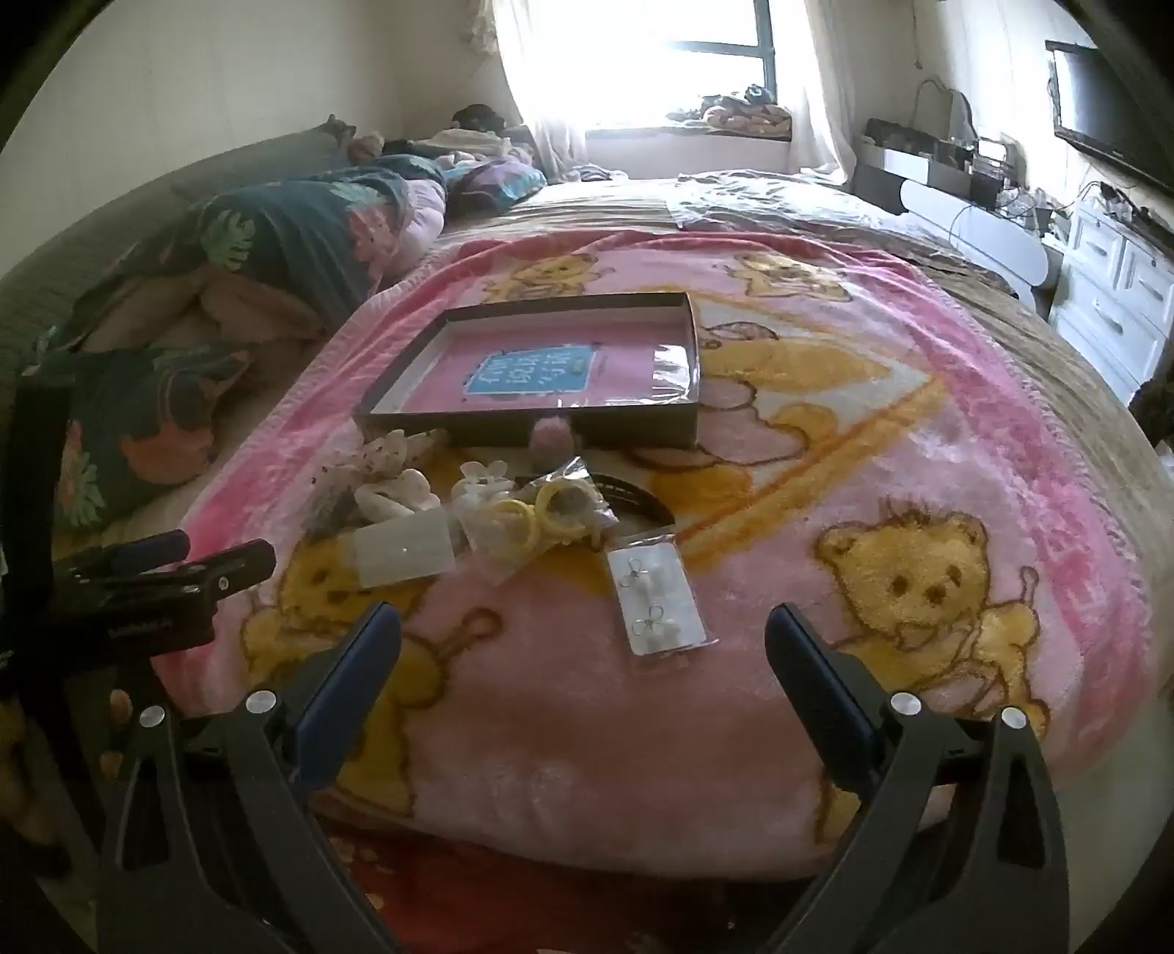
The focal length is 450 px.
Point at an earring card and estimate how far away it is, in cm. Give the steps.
Location: (660, 599)
Endpoints: (618, 604), (689, 583)
Apparent size = √((689 − 618)² + (604 − 583)²) = 74 px
True size ≈ 4.0 cm
Distance from the camera = focal length × true size ÷ apparent size = 450 × 4.0 ÷ 74 = 24.3 cm
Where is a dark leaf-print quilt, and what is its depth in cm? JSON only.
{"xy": [293, 235], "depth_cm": 47.5}
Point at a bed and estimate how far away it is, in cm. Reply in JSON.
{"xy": [844, 199], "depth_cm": 112.3}
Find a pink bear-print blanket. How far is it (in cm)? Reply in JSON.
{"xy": [734, 720], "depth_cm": 19.0}
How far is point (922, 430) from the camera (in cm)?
32.0
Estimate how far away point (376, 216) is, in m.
0.60
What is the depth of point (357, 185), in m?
0.62
